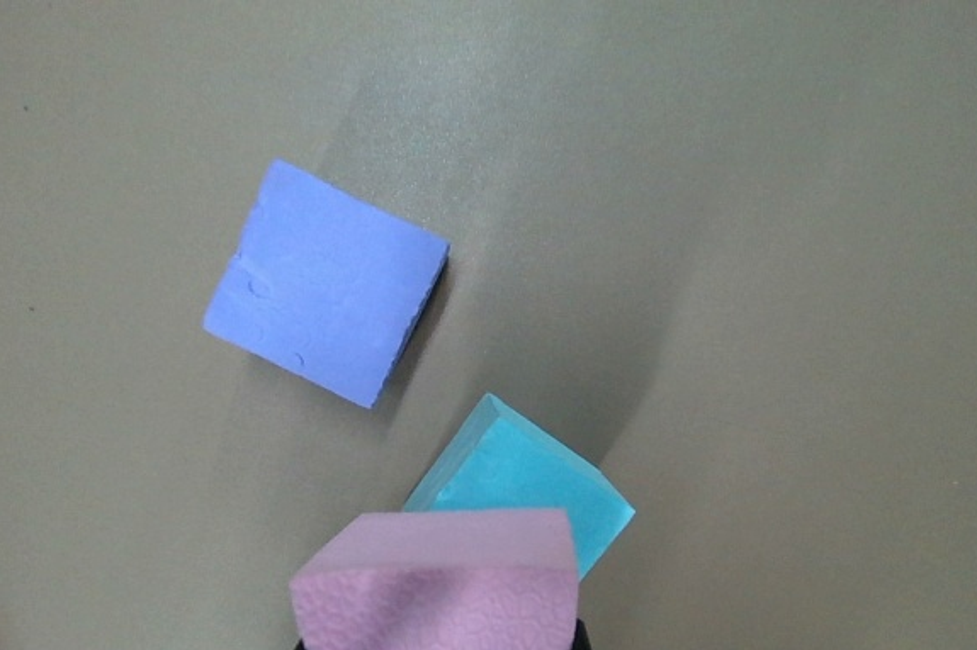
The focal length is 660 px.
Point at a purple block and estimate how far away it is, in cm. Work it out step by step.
Pixel: (325, 287)
Edge pixels: (240, 244), (413, 327)
Apparent size = √((413 - 240)² + (327 - 244)²) = 192 px
Real size ≈ 5.9 cm
Depth = focal length · real size / apparent size = 660 · 5.9 / 192 = 20.3 cm
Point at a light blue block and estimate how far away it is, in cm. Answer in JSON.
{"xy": [503, 462], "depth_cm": 21.9}
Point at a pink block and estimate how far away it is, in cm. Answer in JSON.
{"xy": [439, 615], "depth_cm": 13.6}
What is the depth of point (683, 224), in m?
0.265
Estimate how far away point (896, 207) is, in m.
0.269
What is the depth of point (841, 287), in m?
0.273
